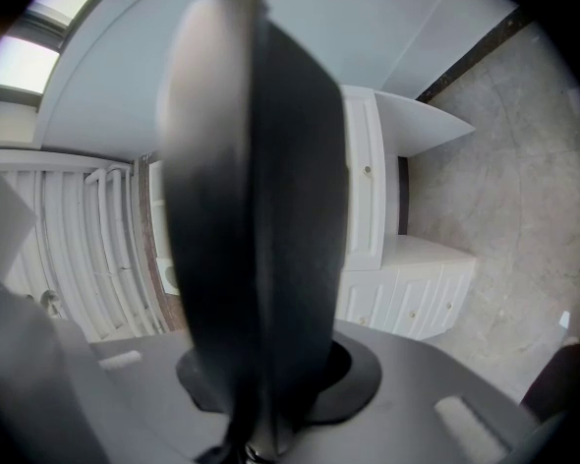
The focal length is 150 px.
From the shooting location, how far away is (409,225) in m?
0.960

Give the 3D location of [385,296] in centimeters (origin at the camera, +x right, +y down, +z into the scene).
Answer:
(34.4, 22.5, 45.6)

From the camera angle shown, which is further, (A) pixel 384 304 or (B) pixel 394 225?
(B) pixel 394 225

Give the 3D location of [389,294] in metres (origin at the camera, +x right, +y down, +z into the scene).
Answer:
(0.360, 0.219, 0.456)

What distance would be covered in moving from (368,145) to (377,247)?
308mm

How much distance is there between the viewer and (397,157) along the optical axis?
91.1cm

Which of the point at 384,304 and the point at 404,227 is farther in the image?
the point at 404,227

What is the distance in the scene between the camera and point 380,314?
46.6 centimetres

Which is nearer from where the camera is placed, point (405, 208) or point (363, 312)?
point (363, 312)

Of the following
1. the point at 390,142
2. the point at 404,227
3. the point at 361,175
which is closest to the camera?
the point at 361,175

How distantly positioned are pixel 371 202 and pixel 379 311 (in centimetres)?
39.2

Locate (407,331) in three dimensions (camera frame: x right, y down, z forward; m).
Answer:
(0.542, 0.444, 0.499)

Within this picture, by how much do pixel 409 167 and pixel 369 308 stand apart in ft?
3.500

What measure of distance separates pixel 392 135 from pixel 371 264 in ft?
2.356

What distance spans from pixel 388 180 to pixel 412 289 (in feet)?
2.600

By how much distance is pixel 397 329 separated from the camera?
0.489 meters

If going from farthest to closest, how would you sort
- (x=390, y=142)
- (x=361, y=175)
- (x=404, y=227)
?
1. (x=404, y=227)
2. (x=390, y=142)
3. (x=361, y=175)

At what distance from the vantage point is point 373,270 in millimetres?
442

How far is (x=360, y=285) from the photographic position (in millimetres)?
450

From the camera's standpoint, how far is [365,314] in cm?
46.4

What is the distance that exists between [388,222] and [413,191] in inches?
12.01

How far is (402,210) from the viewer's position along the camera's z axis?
96.3 centimetres

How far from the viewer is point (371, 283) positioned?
0.448 metres
